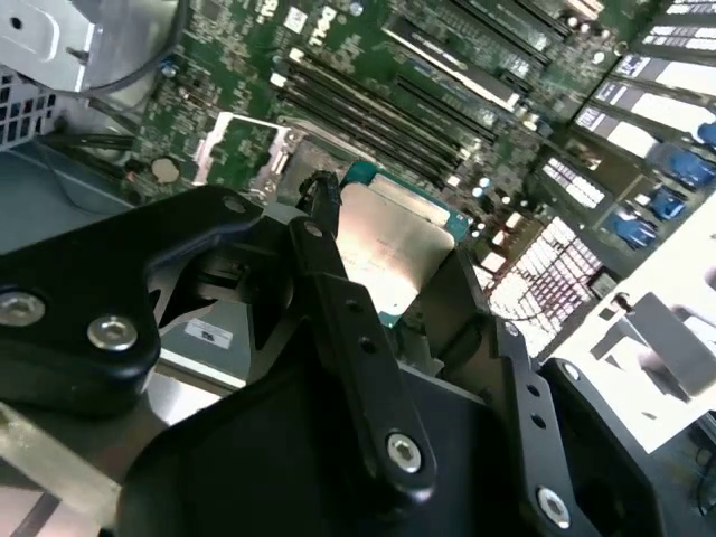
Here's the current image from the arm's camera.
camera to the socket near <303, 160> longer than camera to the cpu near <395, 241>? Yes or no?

yes

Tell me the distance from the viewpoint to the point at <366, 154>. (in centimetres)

34.8 centimetres

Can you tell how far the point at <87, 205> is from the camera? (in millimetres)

338 millimetres

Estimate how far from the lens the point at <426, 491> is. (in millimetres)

61 millimetres

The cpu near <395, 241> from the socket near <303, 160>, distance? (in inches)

8.3 inches

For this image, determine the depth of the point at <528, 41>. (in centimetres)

30.7 centimetres

